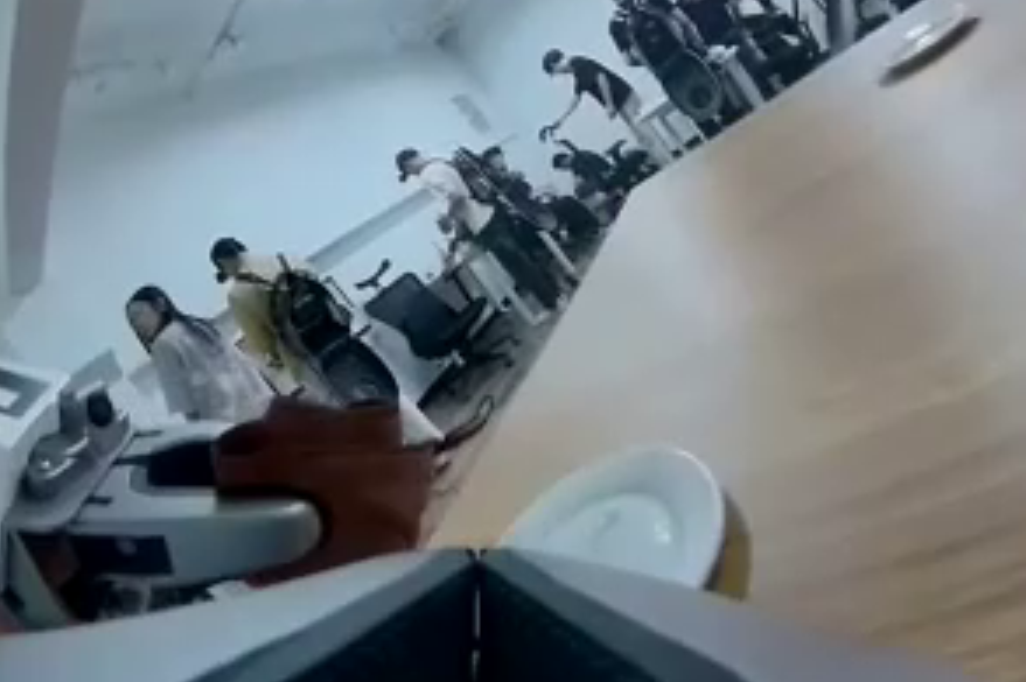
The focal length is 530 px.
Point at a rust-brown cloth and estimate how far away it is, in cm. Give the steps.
Pixel: (355, 463)
Endpoints: (258, 496), (432, 452)
Size in pixels = √((432 - 258)² + (496 - 452)²) = 179 px
Real size ≈ 7.6 cm
Distance from the camera = focal length × real size / size in pixels = 530 × 7.6 / 179 = 22.5 cm
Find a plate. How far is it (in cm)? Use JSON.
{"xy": [642, 508], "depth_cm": 25.0}
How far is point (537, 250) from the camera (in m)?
3.707
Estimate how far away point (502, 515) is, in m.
0.367
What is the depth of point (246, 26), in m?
3.338
